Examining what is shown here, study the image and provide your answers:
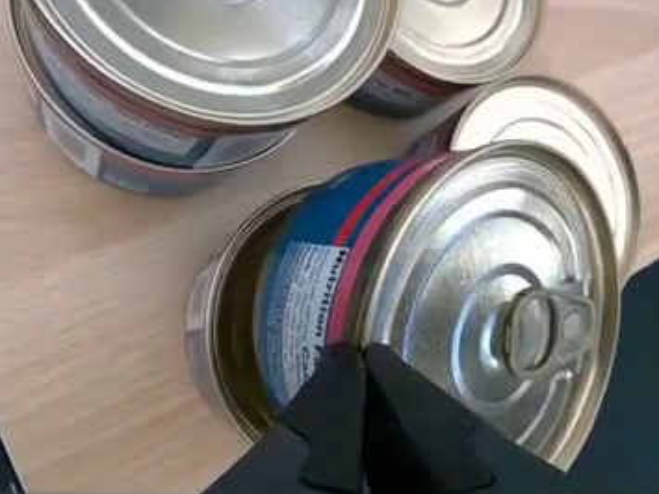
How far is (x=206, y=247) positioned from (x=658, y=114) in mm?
237

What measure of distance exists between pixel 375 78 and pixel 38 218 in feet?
0.381

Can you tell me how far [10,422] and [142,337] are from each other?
0.044 metres

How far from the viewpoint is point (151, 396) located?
0.181m

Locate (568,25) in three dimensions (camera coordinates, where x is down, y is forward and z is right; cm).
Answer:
(-10.2, 28.5, 11.0)

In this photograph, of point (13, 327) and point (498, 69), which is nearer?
point (13, 327)

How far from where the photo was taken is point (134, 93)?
116mm

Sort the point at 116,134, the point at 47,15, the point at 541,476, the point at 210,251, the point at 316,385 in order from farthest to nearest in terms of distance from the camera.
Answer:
the point at 210,251
the point at 116,134
the point at 47,15
the point at 316,385
the point at 541,476

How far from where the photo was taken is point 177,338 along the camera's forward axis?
0.616 feet

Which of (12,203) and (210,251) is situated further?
(210,251)

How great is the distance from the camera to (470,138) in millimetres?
196

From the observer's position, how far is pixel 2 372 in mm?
165

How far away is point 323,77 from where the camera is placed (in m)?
0.129

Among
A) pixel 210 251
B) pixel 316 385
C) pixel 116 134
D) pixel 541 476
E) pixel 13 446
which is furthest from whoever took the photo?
pixel 210 251

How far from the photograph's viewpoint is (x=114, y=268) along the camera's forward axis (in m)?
0.183

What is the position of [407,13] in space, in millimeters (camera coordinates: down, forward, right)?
(-72, 191, 24)

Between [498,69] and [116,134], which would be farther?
[498,69]

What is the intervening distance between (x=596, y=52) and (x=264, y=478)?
0.289 m

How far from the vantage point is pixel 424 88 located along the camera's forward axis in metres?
0.203

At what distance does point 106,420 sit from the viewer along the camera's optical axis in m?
0.173

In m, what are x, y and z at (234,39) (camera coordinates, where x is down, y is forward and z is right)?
(-0.041, 0.121, -0.019)

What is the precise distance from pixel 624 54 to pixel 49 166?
0.265m

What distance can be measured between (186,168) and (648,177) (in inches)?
9.27
